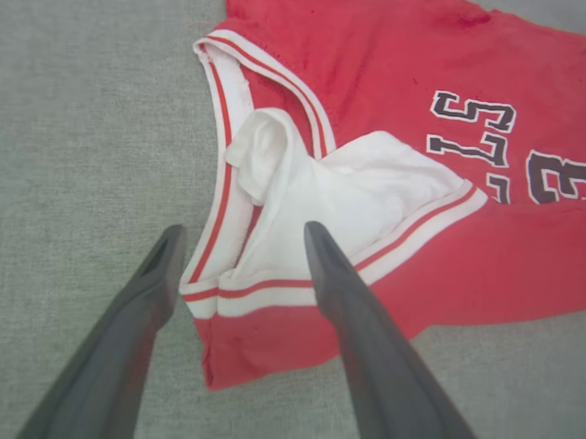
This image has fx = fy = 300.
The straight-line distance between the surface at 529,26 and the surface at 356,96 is 22.8 cm.
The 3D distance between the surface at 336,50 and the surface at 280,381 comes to 20.4 cm.
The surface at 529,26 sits 28.8 cm from the camera.
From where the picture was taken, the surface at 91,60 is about 16.0 cm away.
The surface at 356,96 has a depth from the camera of 19.7 cm.
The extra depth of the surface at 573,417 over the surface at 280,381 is 5.4 cm.
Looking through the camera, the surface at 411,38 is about 23.2 cm away.
